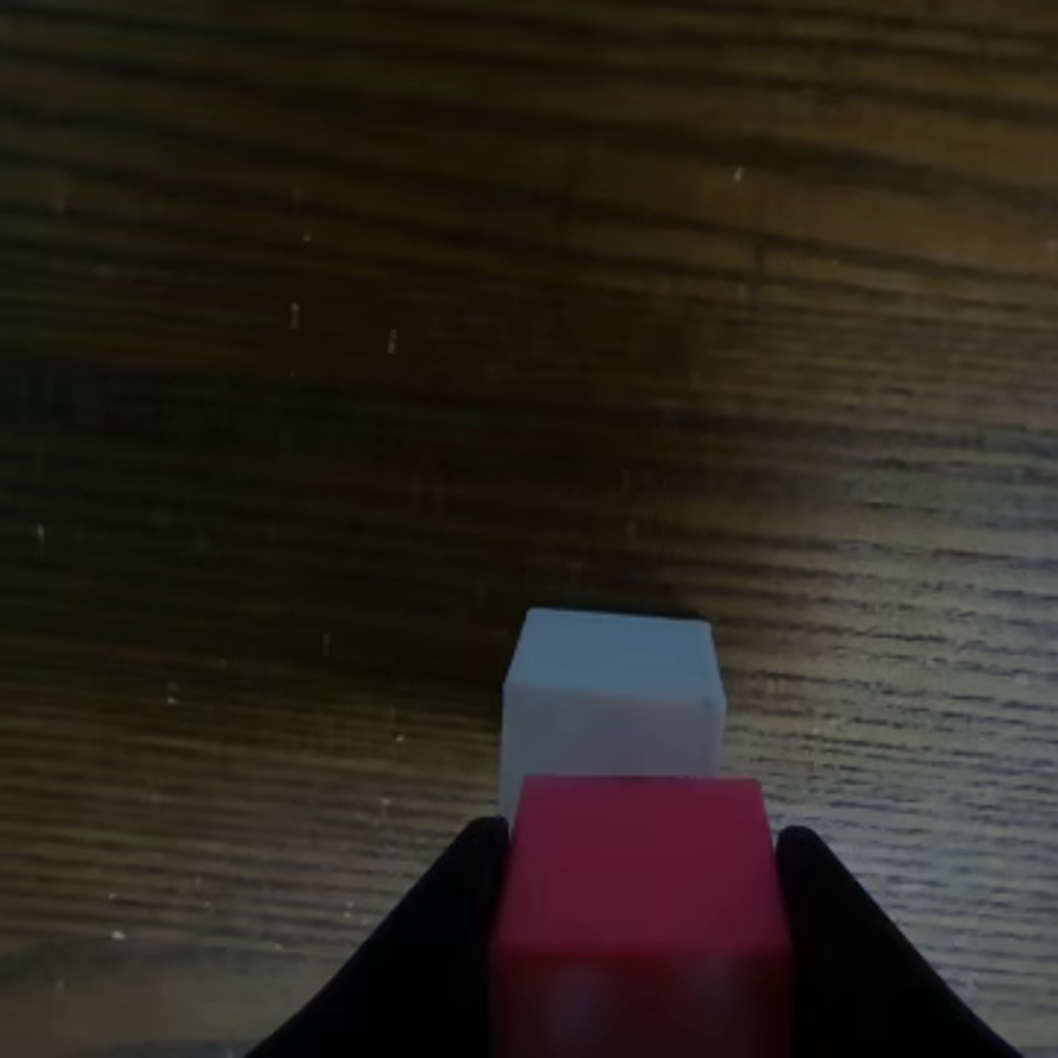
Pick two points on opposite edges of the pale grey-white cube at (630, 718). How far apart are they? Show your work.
True span ~ 2.5 cm
Opposite edges: (505, 712), (725, 724)
Apparent span = sqrt((725 - 505)**2 + (724 - 712)**2) = 220 px
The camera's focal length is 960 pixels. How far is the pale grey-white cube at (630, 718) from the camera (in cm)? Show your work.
Distance = focal length * true span / apparent span = 960 * 2.5 / 220 = 10.9 cm
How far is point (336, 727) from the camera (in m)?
0.14
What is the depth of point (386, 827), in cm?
14.2
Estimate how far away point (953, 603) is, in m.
0.13
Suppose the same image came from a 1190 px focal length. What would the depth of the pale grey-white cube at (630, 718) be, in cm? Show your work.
Distance = focal length * true span / apparent span = 1190 * 2.5 / 220 = 13.5 cm
